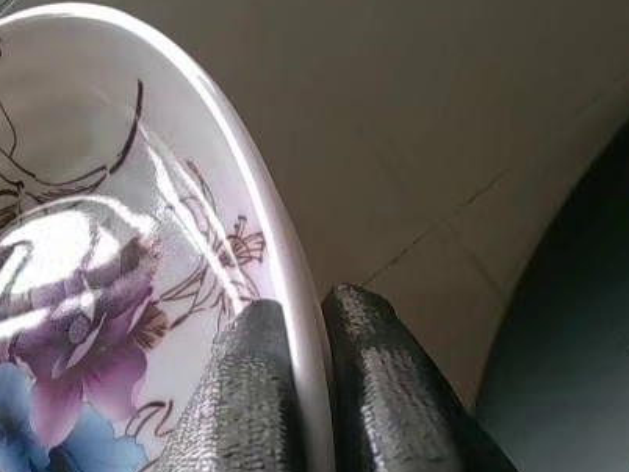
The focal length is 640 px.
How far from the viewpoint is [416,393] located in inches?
2.61

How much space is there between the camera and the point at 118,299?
0.135 metres

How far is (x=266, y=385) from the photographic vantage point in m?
0.068

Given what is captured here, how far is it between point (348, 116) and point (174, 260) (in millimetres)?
242

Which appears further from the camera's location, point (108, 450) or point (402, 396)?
point (108, 450)

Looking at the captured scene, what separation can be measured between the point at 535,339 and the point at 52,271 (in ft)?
0.704

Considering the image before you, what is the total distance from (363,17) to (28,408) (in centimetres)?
27.0

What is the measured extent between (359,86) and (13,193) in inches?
8.69

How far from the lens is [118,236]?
144 millimetres

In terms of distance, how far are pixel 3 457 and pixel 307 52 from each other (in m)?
0.259

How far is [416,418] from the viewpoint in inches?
2.50

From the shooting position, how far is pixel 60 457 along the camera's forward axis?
12.9 centimetres

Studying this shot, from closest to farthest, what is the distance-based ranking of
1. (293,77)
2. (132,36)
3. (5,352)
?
(132,36) < (5,352) < (293,77)

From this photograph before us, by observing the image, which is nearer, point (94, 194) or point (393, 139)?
point (94, 194)

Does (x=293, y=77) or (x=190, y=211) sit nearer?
(x=190, y=211)

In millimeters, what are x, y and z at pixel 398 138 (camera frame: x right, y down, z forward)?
(46, -54, 365)

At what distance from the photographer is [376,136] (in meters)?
0.362

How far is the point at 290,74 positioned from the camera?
34.2 cm

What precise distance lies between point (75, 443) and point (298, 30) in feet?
0.855

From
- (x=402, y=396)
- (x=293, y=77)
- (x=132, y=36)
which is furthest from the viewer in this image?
(x=293, y=77)

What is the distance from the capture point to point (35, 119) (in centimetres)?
15.8

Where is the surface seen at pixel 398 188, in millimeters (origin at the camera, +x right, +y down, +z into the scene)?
(47, -27, 375)

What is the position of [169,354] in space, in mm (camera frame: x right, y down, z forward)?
(-29, 24, 123)
